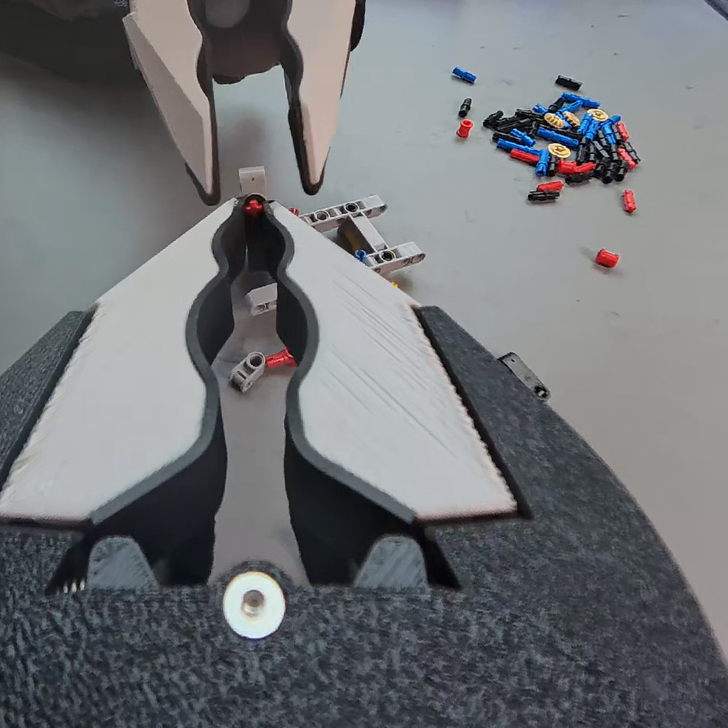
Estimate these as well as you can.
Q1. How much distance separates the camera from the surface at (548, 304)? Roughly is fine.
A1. ~27 centimeters

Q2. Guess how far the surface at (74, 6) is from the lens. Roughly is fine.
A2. ~26 centimeters

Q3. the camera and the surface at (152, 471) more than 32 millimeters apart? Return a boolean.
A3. True

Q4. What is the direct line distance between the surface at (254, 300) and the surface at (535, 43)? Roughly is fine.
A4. ~34 centimeters

